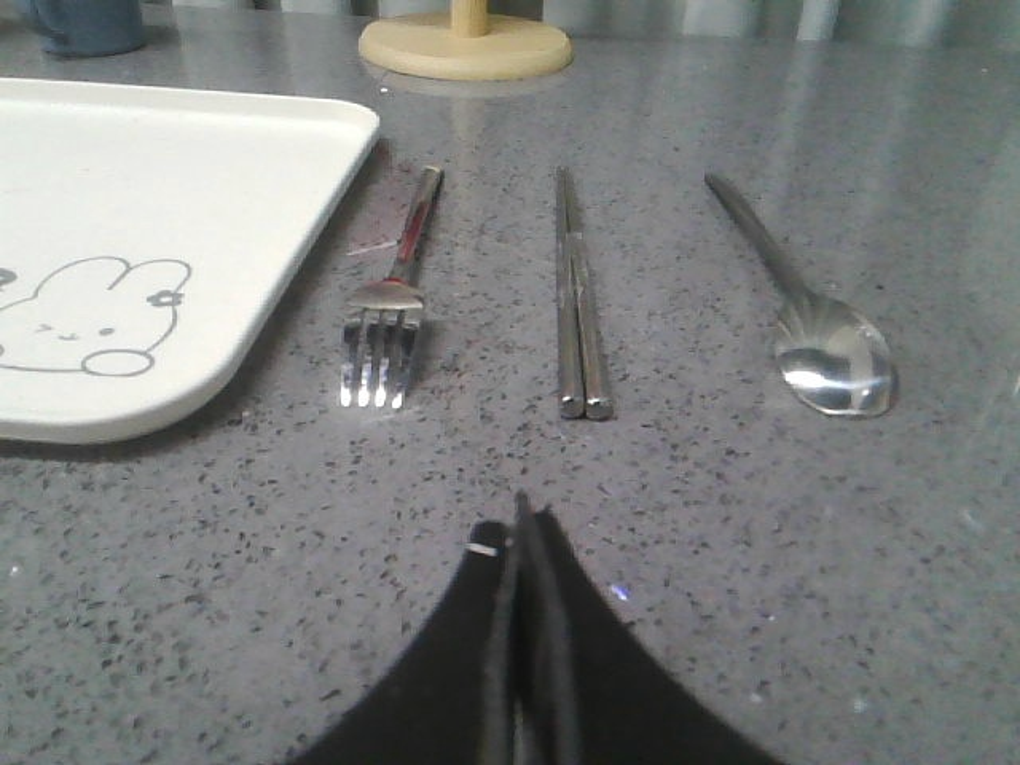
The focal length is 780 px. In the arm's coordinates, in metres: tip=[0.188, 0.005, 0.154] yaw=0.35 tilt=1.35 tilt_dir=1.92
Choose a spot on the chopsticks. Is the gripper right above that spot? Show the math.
Chopsticks: pixel (577, 303)
Spot straight below the gripper: (528, 757)
Offset right in the picture ≈ 0.020 m
Offset up in the picture ≈ 0.158 m
Picture right, in the arm's axes = (cos(yaw), sin(yaw)) = (cos(0.35), sin(0.35)) = (0.939, 0.343)
Picture up, in the arm's axes = (-sin(yaw), cos(yaw)) = (-0.343, 0.939)
Move = offset right × picture right + offset up × picture up = 0.020 × (0.939, 0.343) + 0.158 × (-0.343, 0.939) = (-0.035, 0.155) m
Target = tip + move = (0.188, 0.005) + (-0.035, 0.155) = (0.153, 0.160) m
Length of the move = √((-0.035)² + 0.155²) = 0.159 m
Lined up (within 0.02 m)? 0.159 ≥ 0.02, so no
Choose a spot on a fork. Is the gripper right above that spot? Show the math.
Fork: pixel (392, 303)
Spot straight below the gripper: (528, 757)
Offset right in the picture ≈ -0.039 m
Offset up in the picture ≈ 0.133 m
Picture right, in the arm's axes = (cos(yaw), sin(yaw)) = (cos(0.35), sin(0.35)) = (0.939, 0.343)
Picture up, in the arm's axes = (-sin(yaw), cos(yaw)) = (-0.343, 0.939)
Move = offset right × picture right + offset up × picture up = -0.039 × (0.939, 0.343) + 0.133 × (-0.343, 0.939) = (-0.082, 0.112) m
Target = tip + move = (0.188, 0.005) + (-0.082, 0.112) = (0.106, 0.117) m
Length of the move = √((-0.082)² + 0.112²) = 0.139 m
Lined up (within 0.02 m)? 0.139 ≥ 0.02, so no
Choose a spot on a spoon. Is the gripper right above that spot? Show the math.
Spoon: pixel (813, 313)
Spot straight below the gripper: (528, 757)
Offset right in the picture ≈ 0.101 m
Offset up in the picture ≈ 0.158 m
Picture right, in the arm's axes = (cos(yaw), sin(yaw)) = (cos(0.35), sin(0.35)) = (0.939, 0.343)
Picture up, in the arm's axes = (-sin(yaw), cos(yaw)) = (-0.343, 0.939)
Move = offset right × picture right + offset up × picture up = 0.101 × (0.939, 0.343) + 0.158 × (-0.343, 0.939) = (0.041, 0.183) m
Target = tip + move = (0.188, 0.005) + (0.041, 0.183) = (0.229, 0.188) m
Length of the move = √(0.041² + 0.183²) = 0.188 m
Lined up (within 0.02 m)? 0.188 ≥ 0.02, so no
